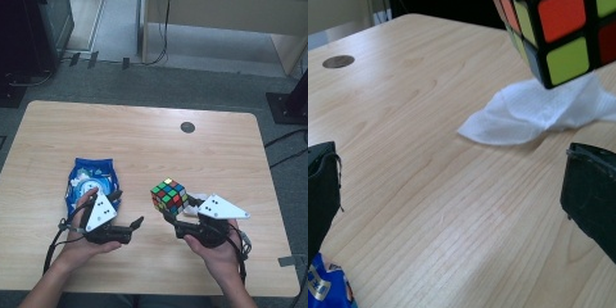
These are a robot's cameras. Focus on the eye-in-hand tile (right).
### Judging from the image, how far is the crumpled white tissue at pixel (544, 110) from the cube at pixel (564, 29), in centimetres? Write numbers in words.
Nineteen centimetres.

### From where this photo was taken, how far away is the crumpled white tissue at pixel (544, 110), in centimetres? Write numbers in words.
Twenty-nine centimetres.

### Depth check: which is nearer the camera, the spot at (347, 177) or the spot at (567, 49)?
The spot at (567, 49).

### Which is at a greater distance from the camera, the spot at (538, 13) or the spot at (347, 156)?
The spot at (347, 156).

### Please tell me the depth of the cube at pixel (564, 29) as seen from the camera. Report lengths in centimetres. Write numbers in words.
Ten centimetres.

### please estimate depth for the spot at (595, 11)
Report lengths in centimetres. Write numbers in words.
Ten centimetres.

### Depth estimate for the spot at (536, 215), please. Report lengths in centimetres. Write numbers in words.
Twenty-one centimetres.

### The spot at (567, 49) is how far from the spot at (347, 177), in centimetres? Write numbers in words.
Nineteen centimetres.

